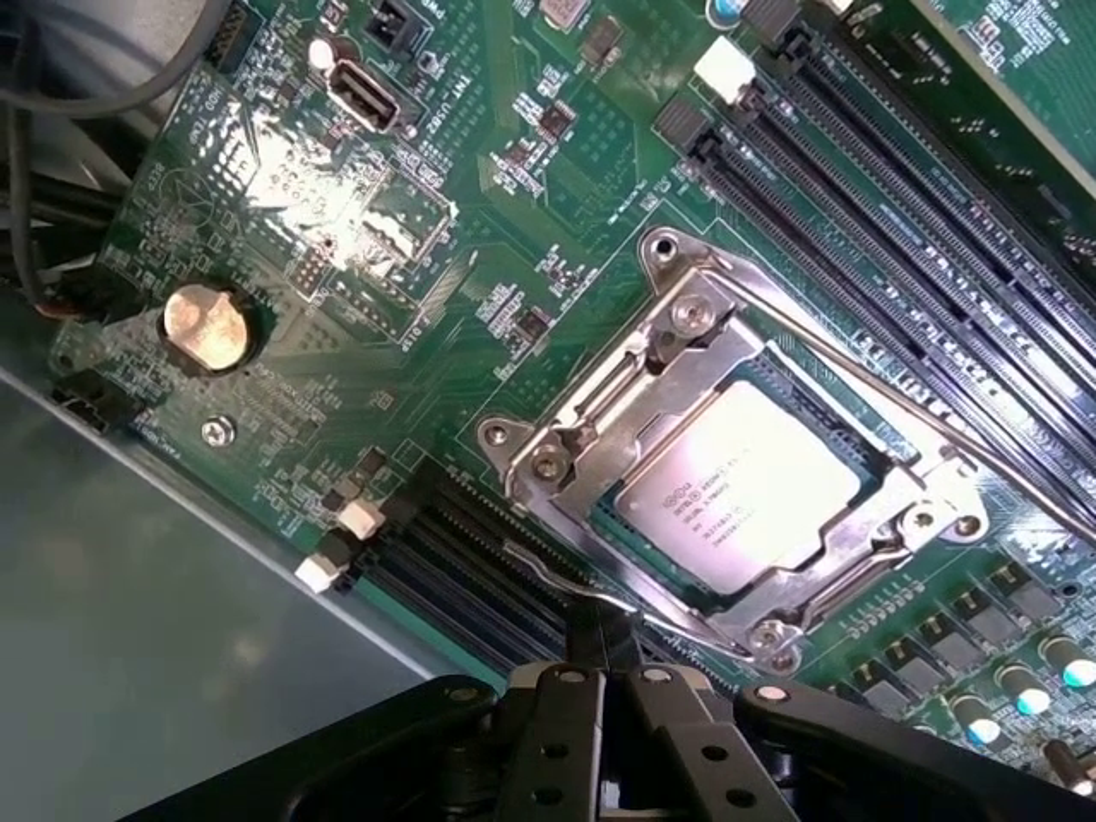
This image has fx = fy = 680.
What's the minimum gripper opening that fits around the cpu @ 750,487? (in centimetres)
4.3
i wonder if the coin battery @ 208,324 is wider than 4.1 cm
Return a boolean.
false
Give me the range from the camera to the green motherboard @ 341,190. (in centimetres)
14.2
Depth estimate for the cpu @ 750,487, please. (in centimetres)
14.9
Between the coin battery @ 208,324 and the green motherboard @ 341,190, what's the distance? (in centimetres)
4.4
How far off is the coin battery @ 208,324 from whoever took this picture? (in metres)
0.152
